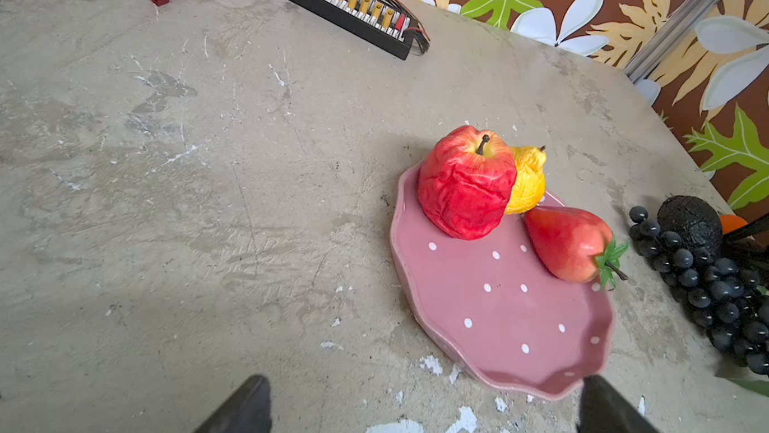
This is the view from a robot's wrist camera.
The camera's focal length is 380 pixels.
Prompt: Looking down the gripper's axis, how far ahead of the tips is the pink polka-dot fruit bowl @ (x=519, y=325)? In centimeters, please. No need to be exact. Leave out the unit.
Response: 14

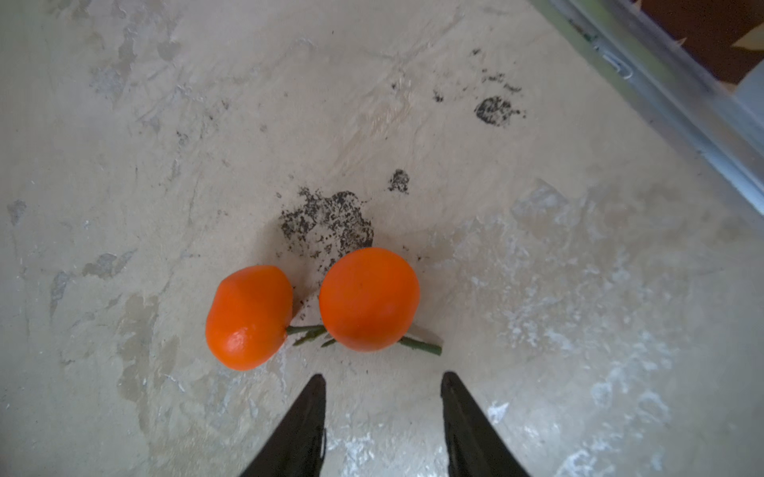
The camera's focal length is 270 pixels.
Prompt: Looking down the gripper's axis, how far ahead of the tips is the dark speckled stain @ (x=327, y=229)? In centimeters, please. No need to be exact. Leave out the unit.
Response: 7

